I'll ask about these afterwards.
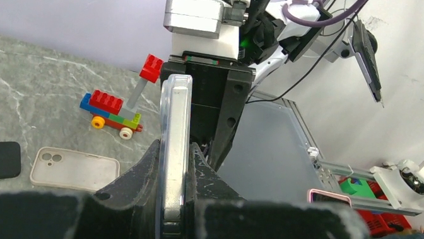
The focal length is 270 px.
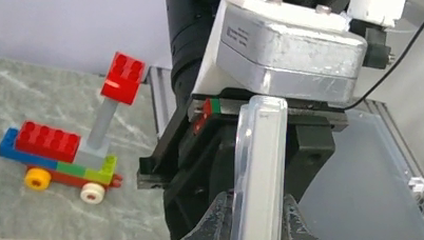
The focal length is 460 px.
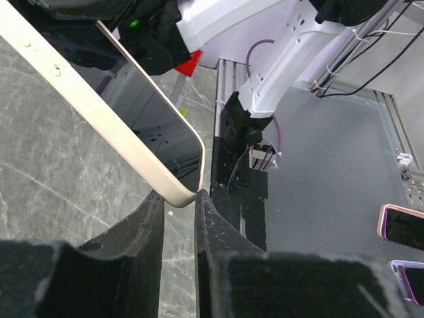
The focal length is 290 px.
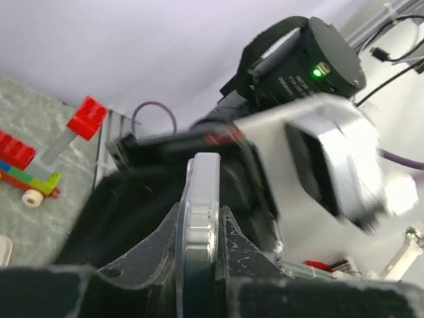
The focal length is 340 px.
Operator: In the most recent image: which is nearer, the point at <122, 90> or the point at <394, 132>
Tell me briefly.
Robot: Going with the point at <122, 90>.
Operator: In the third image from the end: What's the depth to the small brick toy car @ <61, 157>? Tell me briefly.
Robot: Somewhere near 22.2 inches.
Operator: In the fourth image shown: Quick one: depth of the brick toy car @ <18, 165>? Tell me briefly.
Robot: About 18.9 inches.
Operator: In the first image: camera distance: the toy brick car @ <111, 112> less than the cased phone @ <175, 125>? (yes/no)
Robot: No
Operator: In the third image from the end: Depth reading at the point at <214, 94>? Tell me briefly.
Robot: Somewhere near 7.9 inches.
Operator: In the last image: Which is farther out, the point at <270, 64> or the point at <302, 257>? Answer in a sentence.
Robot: That's the point at <302, 257>.
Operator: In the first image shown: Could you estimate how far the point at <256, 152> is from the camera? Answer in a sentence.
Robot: The point at <256, 152> sits about 31.4 inches away.
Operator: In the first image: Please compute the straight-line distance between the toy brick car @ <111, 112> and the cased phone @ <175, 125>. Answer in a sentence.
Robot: My estimate is 19.6 inches.
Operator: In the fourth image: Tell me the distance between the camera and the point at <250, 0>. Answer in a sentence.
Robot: It's 24.8 inches away.
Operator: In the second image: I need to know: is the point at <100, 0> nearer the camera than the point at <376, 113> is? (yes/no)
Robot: Yes
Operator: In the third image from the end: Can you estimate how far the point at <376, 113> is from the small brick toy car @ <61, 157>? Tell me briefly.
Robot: About 29.1 inches apart.
